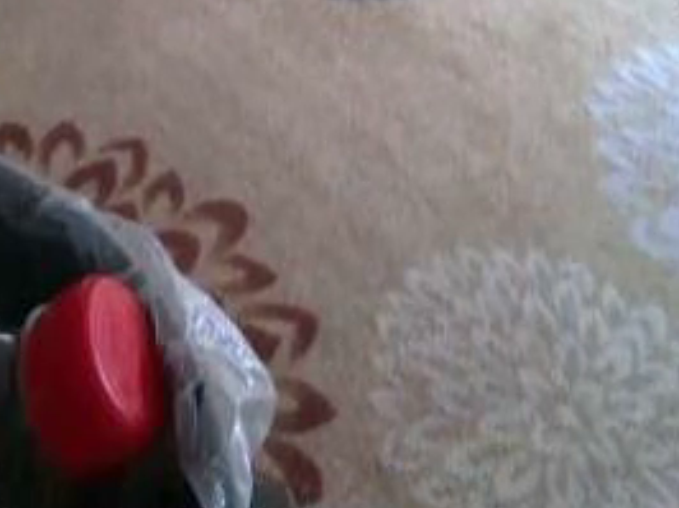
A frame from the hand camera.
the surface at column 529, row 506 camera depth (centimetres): 66.3
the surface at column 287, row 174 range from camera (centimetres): 86.2
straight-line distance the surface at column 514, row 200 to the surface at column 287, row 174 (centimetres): 23.5
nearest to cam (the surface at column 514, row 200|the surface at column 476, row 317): surface at column 476, row 317
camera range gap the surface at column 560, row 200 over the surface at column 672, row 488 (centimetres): 21.9
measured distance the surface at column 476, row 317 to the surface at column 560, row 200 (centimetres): 19.5
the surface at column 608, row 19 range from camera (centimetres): 122.5
